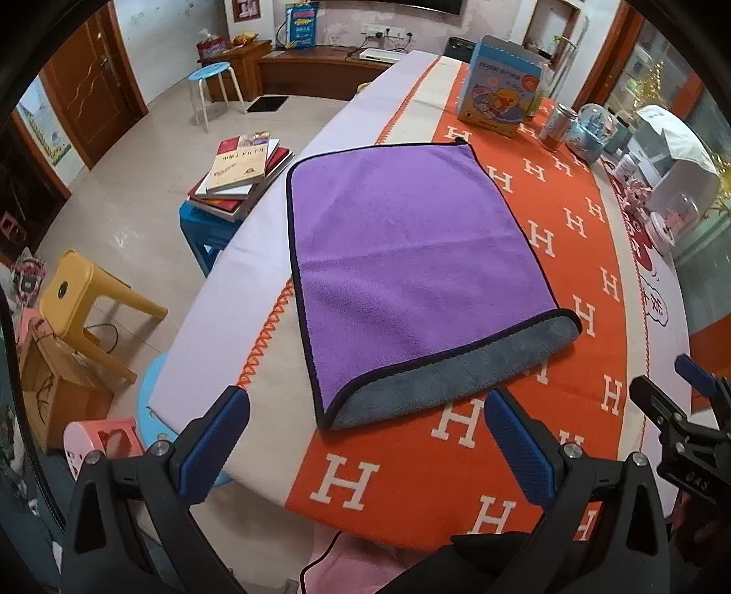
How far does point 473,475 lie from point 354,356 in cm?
16.0

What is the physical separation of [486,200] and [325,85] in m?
2.03

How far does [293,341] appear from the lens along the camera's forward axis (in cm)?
25.3

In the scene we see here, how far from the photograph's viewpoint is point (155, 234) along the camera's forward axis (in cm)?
117.8

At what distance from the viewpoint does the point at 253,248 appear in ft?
0.95

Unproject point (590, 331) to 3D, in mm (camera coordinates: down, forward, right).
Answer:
(28, 279, 297)

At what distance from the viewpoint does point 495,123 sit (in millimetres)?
408

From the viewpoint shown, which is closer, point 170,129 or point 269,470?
point 269,470

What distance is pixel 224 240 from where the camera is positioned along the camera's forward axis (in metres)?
0.67

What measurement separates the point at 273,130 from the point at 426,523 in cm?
202.4

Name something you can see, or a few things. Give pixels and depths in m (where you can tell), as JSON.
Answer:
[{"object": "orange tablecloth", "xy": [457, 466], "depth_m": 0.217}, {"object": "blue box", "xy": [501, 86], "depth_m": 0.331}, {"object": "purple towel", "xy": [411, 256], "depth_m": 0.290}, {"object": "yellow stool", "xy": [87, 297]}]

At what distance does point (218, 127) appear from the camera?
1.55 meters

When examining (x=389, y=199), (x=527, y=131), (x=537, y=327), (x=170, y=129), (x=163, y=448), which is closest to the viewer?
(x=163, y=448)

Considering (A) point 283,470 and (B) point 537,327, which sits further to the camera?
(B) point 537,327

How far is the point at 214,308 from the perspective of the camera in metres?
0.26

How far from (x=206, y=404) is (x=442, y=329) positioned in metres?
0.24

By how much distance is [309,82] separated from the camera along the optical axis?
1595mm

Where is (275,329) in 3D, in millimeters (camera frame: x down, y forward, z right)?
(18, 256, -83)
